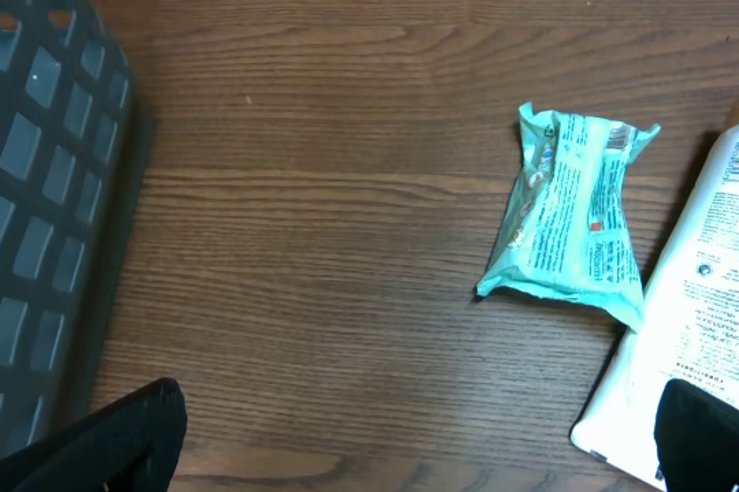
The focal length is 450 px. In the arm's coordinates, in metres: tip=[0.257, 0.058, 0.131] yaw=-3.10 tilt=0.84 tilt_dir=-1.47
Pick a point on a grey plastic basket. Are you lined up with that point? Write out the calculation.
Grey plastic basket: pixel (51, 69)
Going straight down, the gripper lands at: (429, 417)
Offset right in the image: about -0.164 m
Offset up in the image: about 0.142 m
Image right, in the arm's axes = (cos(yaw), sin(yaw)) = (cos(-3.10), sin(-3.10)) = (-0.999, -0.042)
Image up, in the arm's axes = (-sin(yaw), cos(yaw)) = (0.042, -0.999)
Move = offset right * image right + offset up * image up = -0.164 * (-0.999, -0.042) + 0.142 * (0.042, -0.999) = (0.170, -0.135) m
New position = tip + move = (0.257, 0.058) + (0.170, -0.135) = (0.427, -0.077) m
Length of the move = sqrt(0.170^2 + (-0.135)^2) = 0.217 m
Lined up (within 0.02 m)? 0.217 >= 0.02, so no
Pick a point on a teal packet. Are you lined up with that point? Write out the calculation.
Teal packet: pixel (563, 257)
Going straight down, the gripper lands at: (429, 417)
Offset right in the image: about 0.068 m
Offset up in the image: about 0.073 m
Image right, in the arm's axes = (cos(yaw), sin(yaw)) = (cos(-3.10), sin(-3.10)) = (-0.999, -0.042)
Image up, in the arm's axes = (-sin(yaw), cos(yaw)) = (0.042, -0.999)
Move = offset right * image right + offset up * image up = 0.068 * (-0.999, -0.042) + 0.073 * (0.042, -0.999) = (-0.065, -0.076) m
New position = tip + move = (0.257, 0.058) + (-0.065, -0.076) = (0.192, -0.018) m
Length of the move = sqrt((-0.065)^2 + (-0.076)^2) = 0.100 m
Lined up (within 0.02 m)? 0.100 >= 0.02, so no
